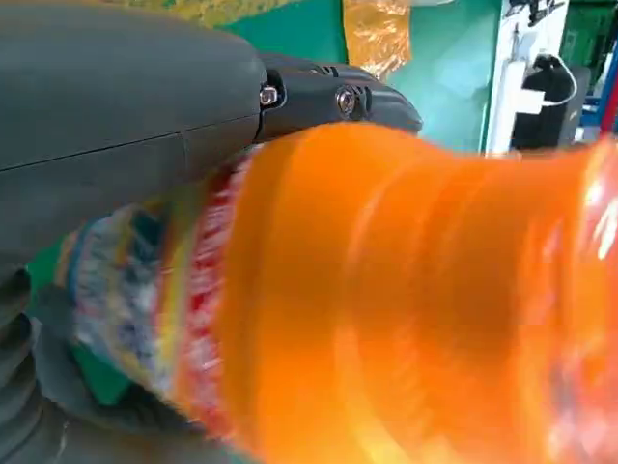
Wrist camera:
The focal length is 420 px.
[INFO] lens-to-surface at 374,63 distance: 0.4 m
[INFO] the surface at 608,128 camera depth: 1.6 m
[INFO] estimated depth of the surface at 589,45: 1.6 m
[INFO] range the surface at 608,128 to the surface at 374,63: 1.7 m
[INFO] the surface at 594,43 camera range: 1.6 m
